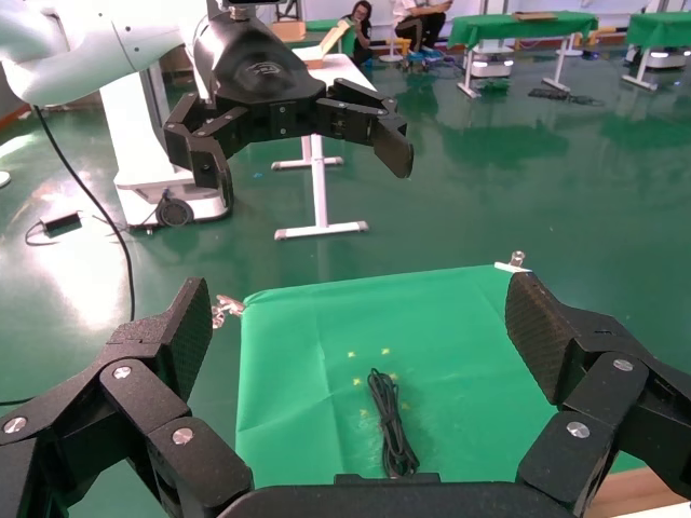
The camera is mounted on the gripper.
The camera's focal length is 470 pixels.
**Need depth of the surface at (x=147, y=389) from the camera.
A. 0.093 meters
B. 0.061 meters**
A.

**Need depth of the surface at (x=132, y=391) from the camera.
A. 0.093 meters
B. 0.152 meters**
A.

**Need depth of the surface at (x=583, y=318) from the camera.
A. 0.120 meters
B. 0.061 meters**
A.

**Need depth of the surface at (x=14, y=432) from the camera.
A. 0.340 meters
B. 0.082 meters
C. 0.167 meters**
B.

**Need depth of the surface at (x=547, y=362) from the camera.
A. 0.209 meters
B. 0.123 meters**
B.

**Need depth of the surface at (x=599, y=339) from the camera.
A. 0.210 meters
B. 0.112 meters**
B.

